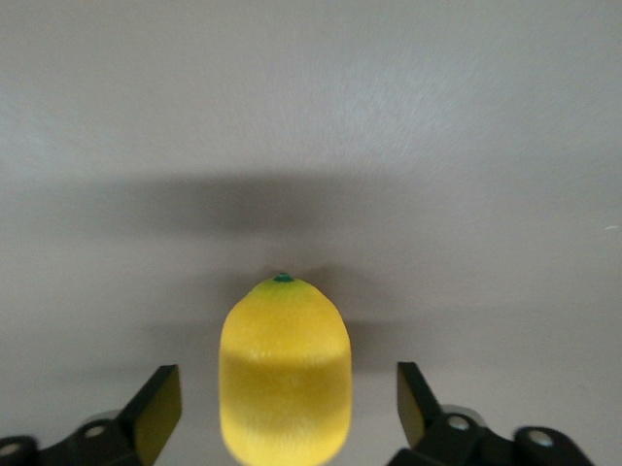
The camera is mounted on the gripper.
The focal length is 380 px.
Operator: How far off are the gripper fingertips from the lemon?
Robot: 2.1 cm.
